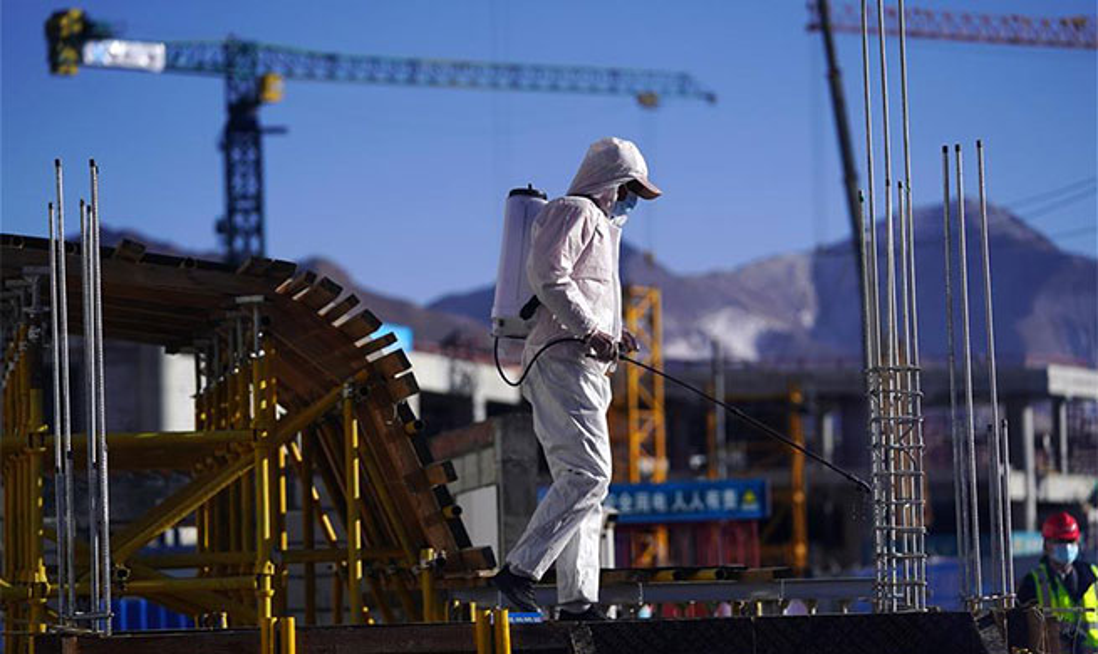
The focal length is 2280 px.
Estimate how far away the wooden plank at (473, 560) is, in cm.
1721.9
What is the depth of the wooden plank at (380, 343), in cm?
1740.6
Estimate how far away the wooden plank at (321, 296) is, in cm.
1721.9
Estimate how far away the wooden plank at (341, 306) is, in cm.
1720.3
